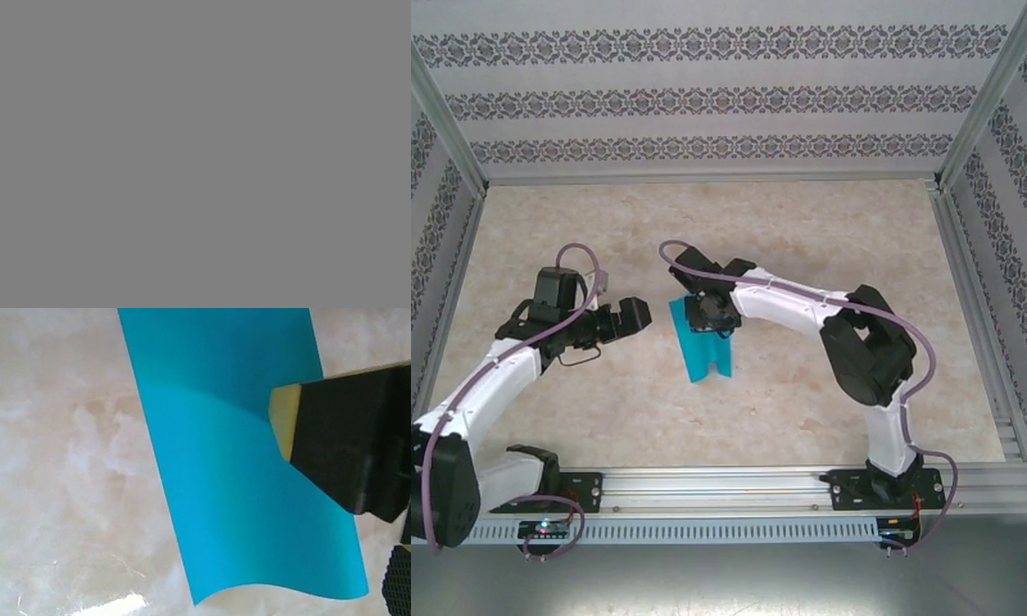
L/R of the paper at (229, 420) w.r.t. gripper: right
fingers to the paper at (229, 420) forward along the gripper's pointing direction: 14.5 cm
